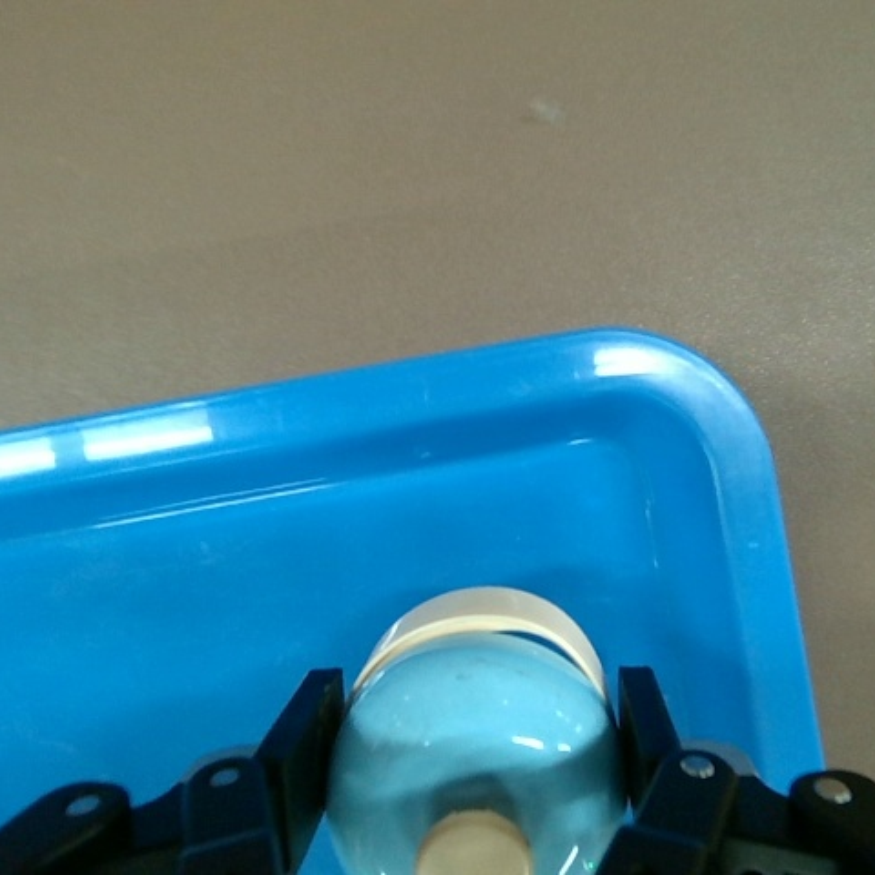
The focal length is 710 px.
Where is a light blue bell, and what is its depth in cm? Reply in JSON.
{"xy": [483, 704], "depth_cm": 12.8}
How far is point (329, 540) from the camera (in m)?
0.181
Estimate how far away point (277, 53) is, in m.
0.183
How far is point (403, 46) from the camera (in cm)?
18.4
